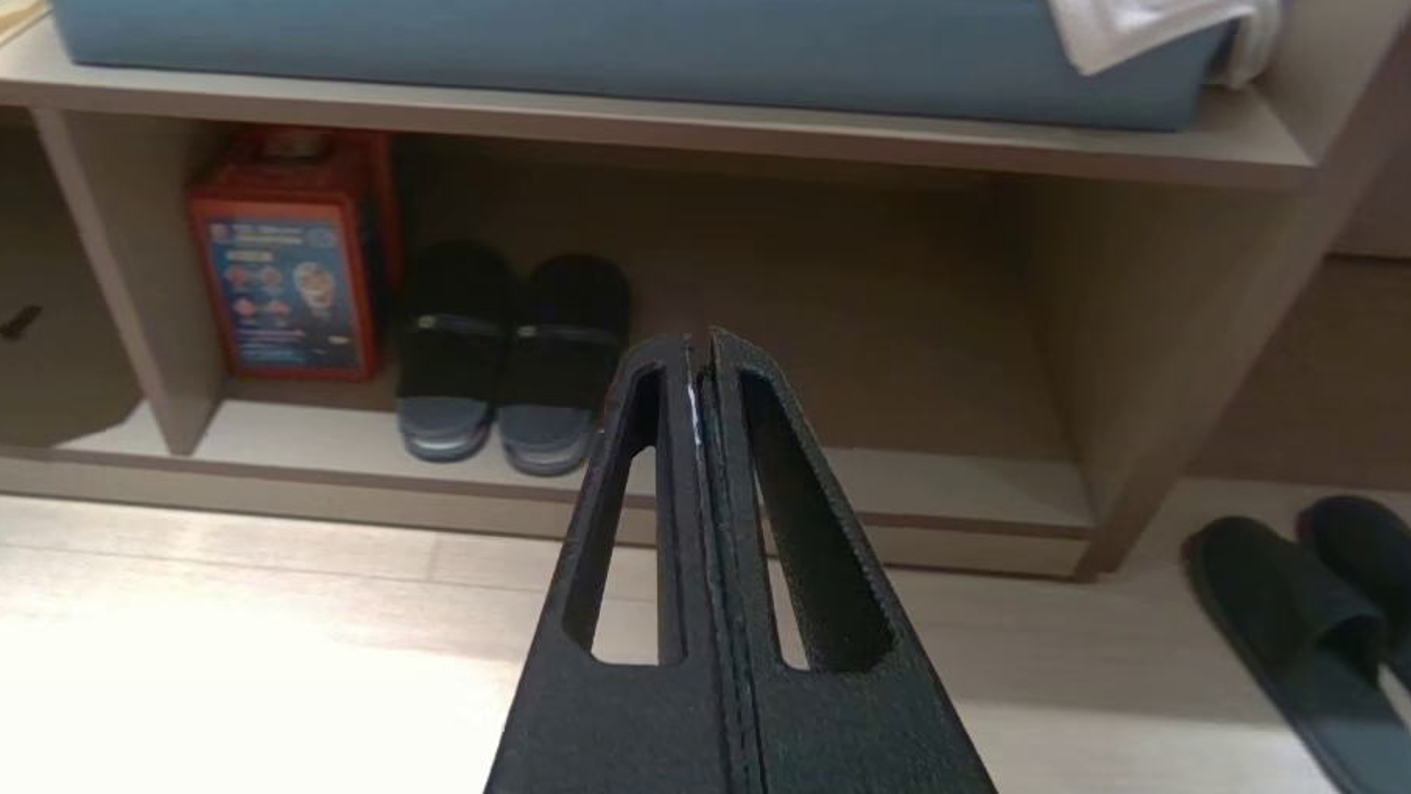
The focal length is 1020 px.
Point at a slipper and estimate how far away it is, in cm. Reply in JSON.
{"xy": [1299, 623], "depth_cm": 81.9}
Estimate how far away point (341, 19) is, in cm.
60.6
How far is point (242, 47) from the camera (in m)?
0.620
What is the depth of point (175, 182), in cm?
79.5
